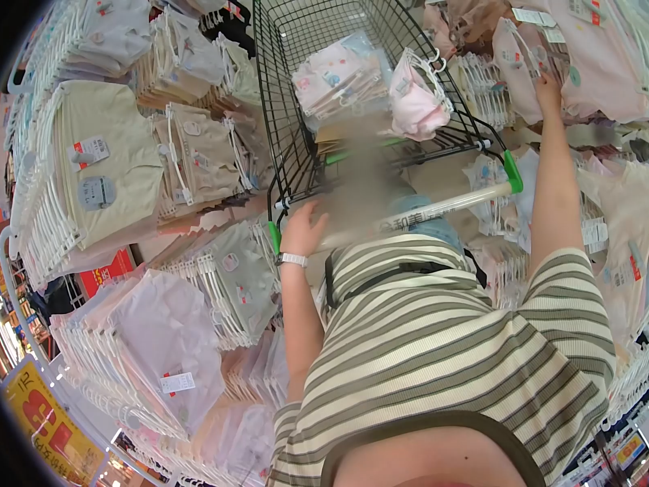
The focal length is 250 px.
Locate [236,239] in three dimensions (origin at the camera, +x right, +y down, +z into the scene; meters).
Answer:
(-0.256, -0.010, 0.695)

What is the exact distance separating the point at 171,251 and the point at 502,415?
85.2 centimetres

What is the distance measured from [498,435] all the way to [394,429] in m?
0.081

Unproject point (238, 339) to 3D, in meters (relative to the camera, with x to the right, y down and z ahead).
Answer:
(-0.242, 0.264, 0.628)

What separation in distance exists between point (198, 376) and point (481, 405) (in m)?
0.520

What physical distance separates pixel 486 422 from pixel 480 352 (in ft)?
0.206

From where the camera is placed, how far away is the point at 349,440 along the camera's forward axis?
16.0 cm

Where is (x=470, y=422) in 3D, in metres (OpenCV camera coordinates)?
(0.098, 0.130, 0.121)

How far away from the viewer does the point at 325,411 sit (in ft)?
0.667

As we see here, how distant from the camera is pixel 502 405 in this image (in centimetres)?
11.6

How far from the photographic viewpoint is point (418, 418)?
14.7 centimetres

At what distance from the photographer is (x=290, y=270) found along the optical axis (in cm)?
42.7

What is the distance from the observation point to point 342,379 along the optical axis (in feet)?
0.724

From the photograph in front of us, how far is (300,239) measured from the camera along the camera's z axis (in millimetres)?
446

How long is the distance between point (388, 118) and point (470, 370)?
2.219 ft

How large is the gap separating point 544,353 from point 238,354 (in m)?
0.898

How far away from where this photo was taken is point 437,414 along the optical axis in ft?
0.463

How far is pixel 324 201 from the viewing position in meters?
1.241
